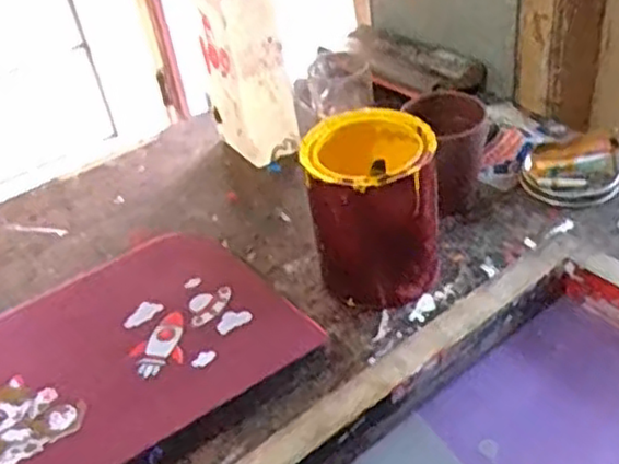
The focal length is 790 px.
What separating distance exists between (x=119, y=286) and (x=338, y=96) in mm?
355

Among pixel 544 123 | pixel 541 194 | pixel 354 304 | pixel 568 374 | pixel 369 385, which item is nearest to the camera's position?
pixel 369 385

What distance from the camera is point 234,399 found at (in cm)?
59.9

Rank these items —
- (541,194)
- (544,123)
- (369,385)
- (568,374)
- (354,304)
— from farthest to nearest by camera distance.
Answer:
(544,123), (541,194), (354,304), (568,374), (369,385)

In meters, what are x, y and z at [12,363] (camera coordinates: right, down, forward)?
(-0.236, 0.106, 0.646)

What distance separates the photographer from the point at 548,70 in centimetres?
84.1

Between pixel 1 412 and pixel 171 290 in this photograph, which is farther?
pixel 171 290

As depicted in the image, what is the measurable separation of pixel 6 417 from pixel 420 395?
31.0 cm

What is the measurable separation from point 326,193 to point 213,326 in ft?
0.48

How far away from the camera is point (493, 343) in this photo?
614 millimetres

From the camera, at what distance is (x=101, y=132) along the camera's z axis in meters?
1.82

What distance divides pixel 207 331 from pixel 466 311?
8.44 inches

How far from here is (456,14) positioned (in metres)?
0.95

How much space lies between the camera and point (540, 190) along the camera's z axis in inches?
30.10

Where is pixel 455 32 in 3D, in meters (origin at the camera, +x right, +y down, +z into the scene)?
(0.179, -0.243, 0.962)

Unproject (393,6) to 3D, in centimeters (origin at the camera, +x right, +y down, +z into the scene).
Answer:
(11.0, -29.3, 103.3)

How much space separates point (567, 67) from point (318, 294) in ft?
1.27

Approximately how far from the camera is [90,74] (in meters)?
1.75

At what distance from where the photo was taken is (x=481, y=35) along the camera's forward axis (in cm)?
92.4

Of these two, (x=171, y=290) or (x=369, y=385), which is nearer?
(x=369, y=385)

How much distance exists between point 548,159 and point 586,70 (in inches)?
6.32

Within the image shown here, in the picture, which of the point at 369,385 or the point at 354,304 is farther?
the point at 354,304

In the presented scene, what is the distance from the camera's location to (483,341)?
1.974ft
